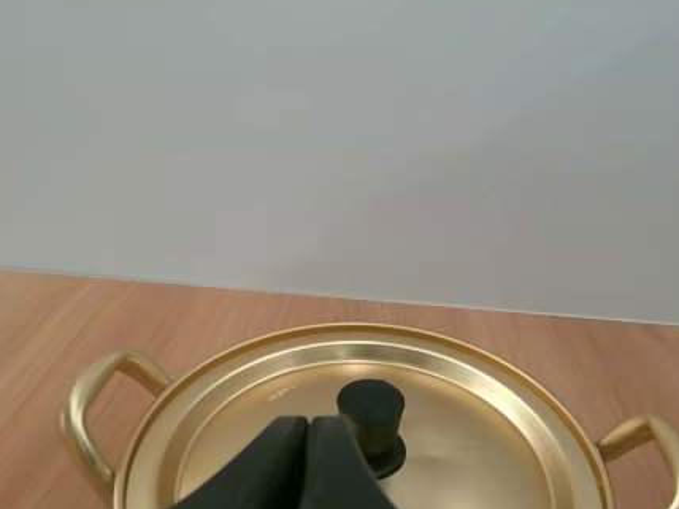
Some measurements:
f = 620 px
<question>whats closer to the camera the spot at pixel (481, 459) or the spot at pixel (354, 116)</question>
<answer>The nearer to the camera, of the spot at pixel (481, 459) and the spot at pixel (354, 116), is the spot at pixel (481, 459).</answer>
<question>What is the distance between the camera and the spot at pixel (429, 153)?</question>
<answer>The spot at pixel (429, 153) appears at a camera distance of 39.3 centimeters.</answer>
<question>Is the separation between the spot at pixel (275, 75) and the camera under 20 centimeters?</question>
<answer>no</answer>
